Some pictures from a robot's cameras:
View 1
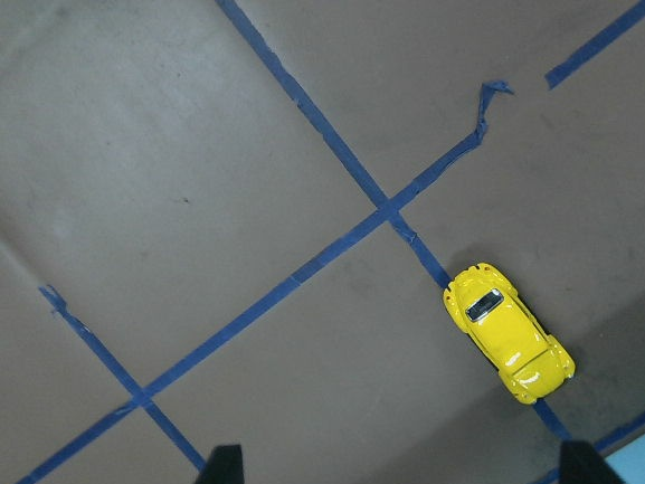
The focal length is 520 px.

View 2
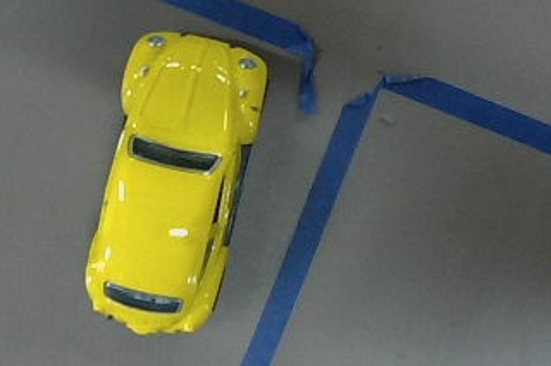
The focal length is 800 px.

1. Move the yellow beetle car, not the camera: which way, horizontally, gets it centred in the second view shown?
right
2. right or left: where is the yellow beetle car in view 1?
right
